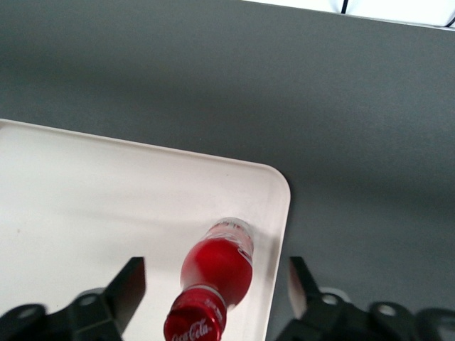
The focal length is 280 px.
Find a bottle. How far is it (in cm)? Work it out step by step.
Pixel: (217, 268)
Edge pixels: (180, 273), (246, 293)
Span in the image = sqrt((246 - 180)^2 + (293 - 273)^2) = 69 px
Physical span: about 4.9 cm
Distance from the camera = focal length * physical span / span in the image = 280 * 4.9 / 69 = 19.9 cm
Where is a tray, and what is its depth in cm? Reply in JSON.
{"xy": [90, 202], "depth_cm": 31.7}
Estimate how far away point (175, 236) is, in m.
0.309
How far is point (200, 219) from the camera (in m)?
0.309
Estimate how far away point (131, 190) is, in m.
0.315
